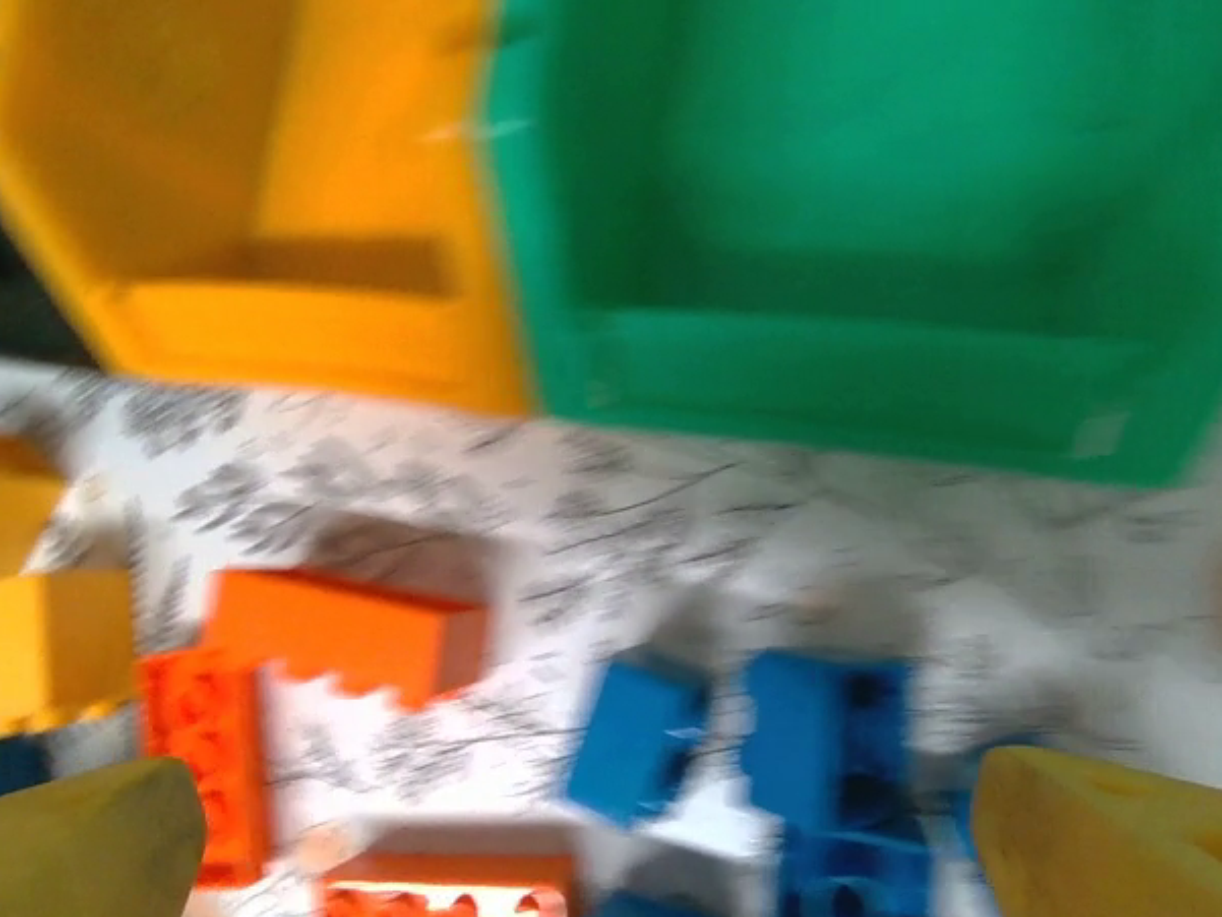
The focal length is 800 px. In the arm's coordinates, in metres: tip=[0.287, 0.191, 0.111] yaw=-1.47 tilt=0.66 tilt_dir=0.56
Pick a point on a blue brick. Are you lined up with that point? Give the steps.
Blue brick: at (645, 730)
Spot straight below the gripper: (702, 706)
Gap right in the image ≈ -0.010 m
Gap up in the image ≈ -0.004 m
Image right, in the arm's axes = (cos(yaw), sin(yaw)) = (cos(-1.47), sin(-1.47)) = (0.101, -0.995)
Image up, in the arm's axes = (-sin(yaw), cos(yaw)) = (0.995, 0.101)
Move = gap right × image right + gap up × image up = -0.010 × (0.101, -0.995) + (-0.004) × (0.995, 0.101) = (-0.005, 0.010) m
Goal = tip + move = (0.287, 0.191) + (-0.005, 0.010) = (0.282, 0.201) m
Length of the move = √((-0.005)² + 0.010²) = 0.011 m
Lined up (within 0.02 m)? 0.011 < 0.02, so yes
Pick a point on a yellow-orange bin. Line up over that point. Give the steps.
Yellow-orange bin: at (238, 184)
Spot straight below the gripper: (702, 706)
Gap right in the image ≈ -0.128 m
Gap up in the image ≈ 0.143 m
Image right, in the arm's axes = (cos(yaw), sin(yaw)) = (cos(-1.47), sin(-1.47)) = (0.101, -0.995)
Image up, in the arm's axes = (-sin(yaw), cos(yaw)) = (0.995, 0.101)
Move = gap right × image right + gap up × image up = -0.128 × (0.101, -0.995) + 0.143 × (0.995, 0.101) = (0.129, 0.142) m
Goal = tip + move = (0.287, 0.191) + (0.129, 0.142) = (0.416, 0.333) m
Length of the move = √(0.129² + 0.142²) = 0.192 m
Lined up to begin with (within 0.02 m)? 0.192 ≥ 0.02, so no
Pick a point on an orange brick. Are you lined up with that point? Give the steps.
Orange brick: at (198, 702)
Spot straight below the gripper: (702, 706)
Gap right in the image ≈ -0.143 m
Gap up in the image ≈ -0.005 m
Image right, in the arm's axes = (cos(yaw), sin(yaw)) = (cos(-1.47), sin(-1.47)) = (0.101, -0.995)
Image up, in the arm's axes = (-sin(yaw), cos(yaw)) = (0.995, 0.101)
Move = gap right × image right + gap up × image up = -0.143 × (0.101, -0.995) + (-0.005) × (0.995, 0.101) = (-0.019, 0.142) m
Goal = tip + move = (0.287, 0.191) + (-0.019, 0.142) = (0.268, 0.333) m
Length of the move = √((-0.019)² + 0.142²) = 0.143 m
Lined up (within 0.02 m)? 0.143 ≥ 0.02, so no
